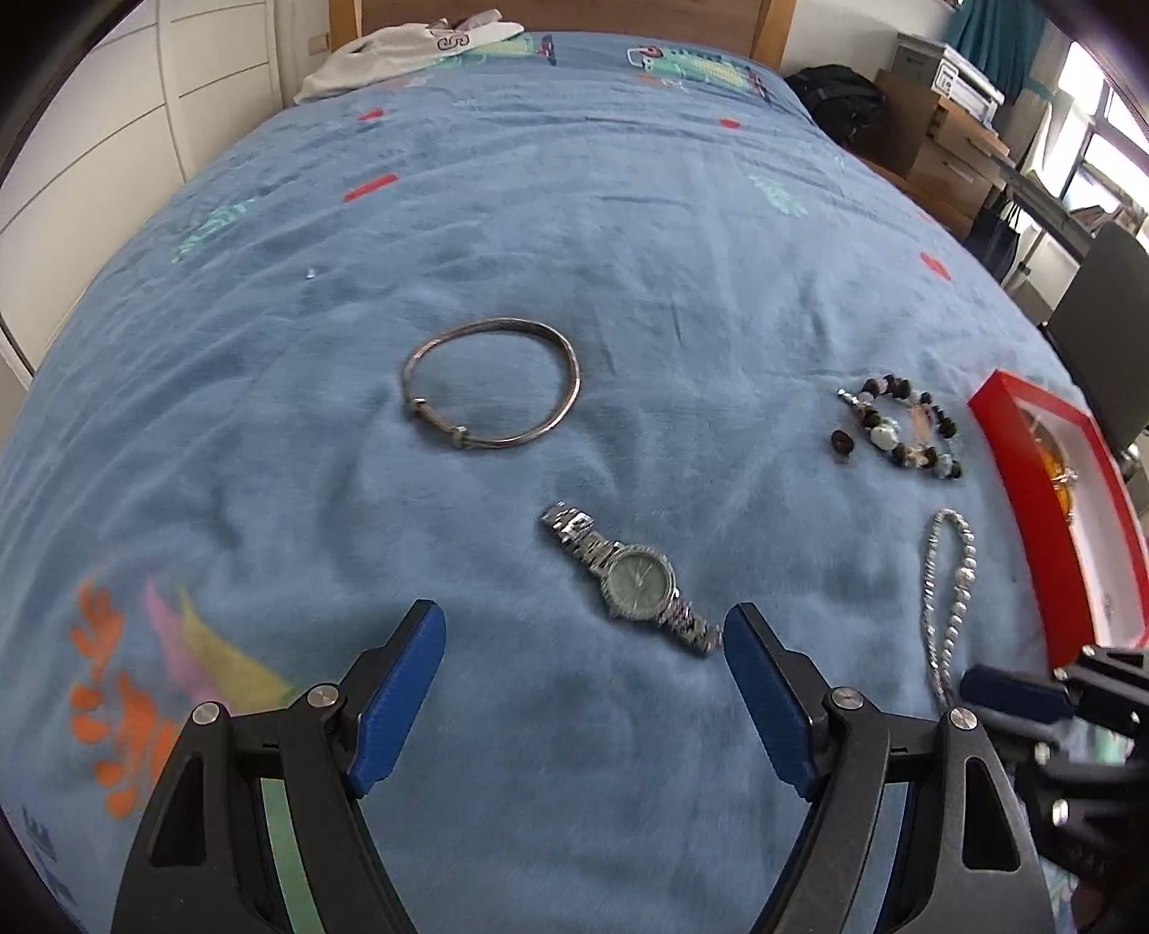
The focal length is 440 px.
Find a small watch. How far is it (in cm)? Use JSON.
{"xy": [636, 575], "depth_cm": 13.6}
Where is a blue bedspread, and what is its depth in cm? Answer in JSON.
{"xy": [225, 504], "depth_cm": 12.8}
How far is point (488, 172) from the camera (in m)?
0.267
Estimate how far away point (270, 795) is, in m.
0.088
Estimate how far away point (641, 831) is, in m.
0.101
